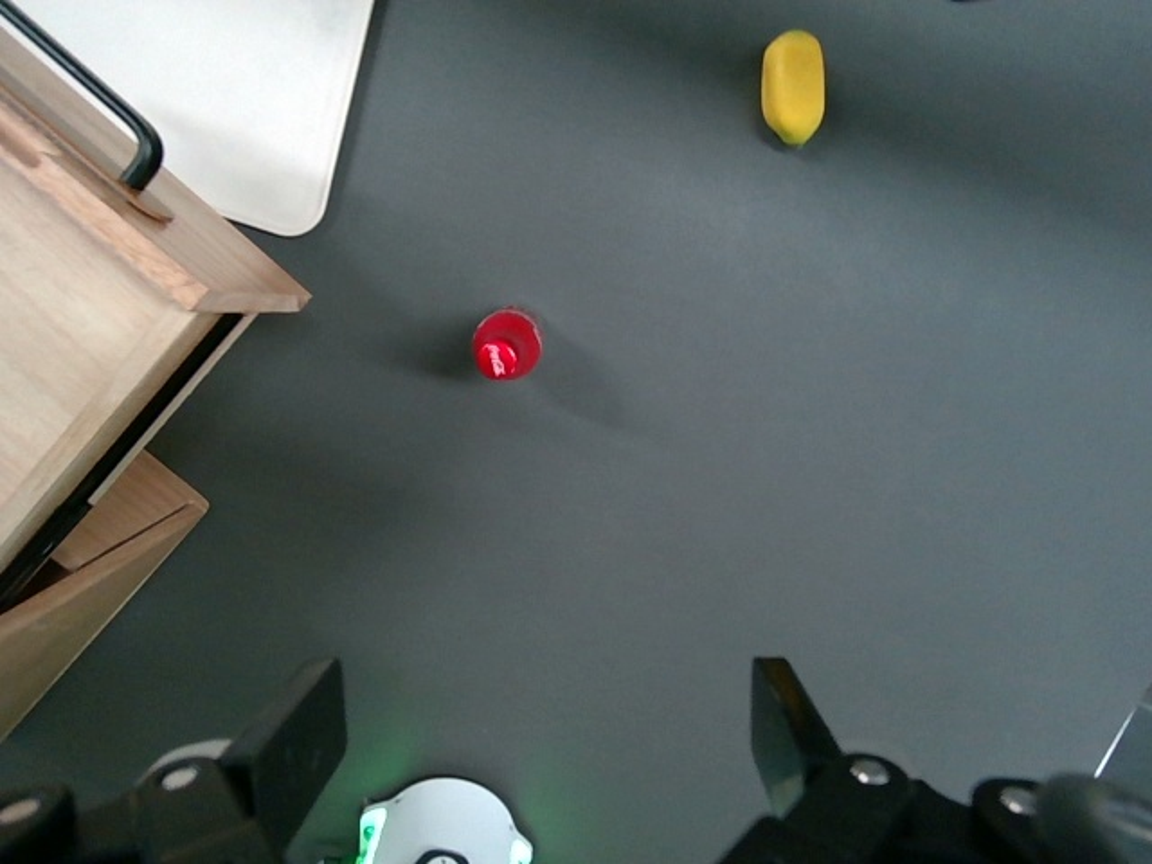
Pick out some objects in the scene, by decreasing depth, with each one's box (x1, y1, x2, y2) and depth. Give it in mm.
1. white tray: [18, 0, 373, 236], 585 mm
2. yellow block: [761, 31, 824, 146], 560 mm
3. red bottle: [472, 308, 542, 380], 464 mm
4. wooden drawer cabinet: [0, 25, 310, 733], 375 mm

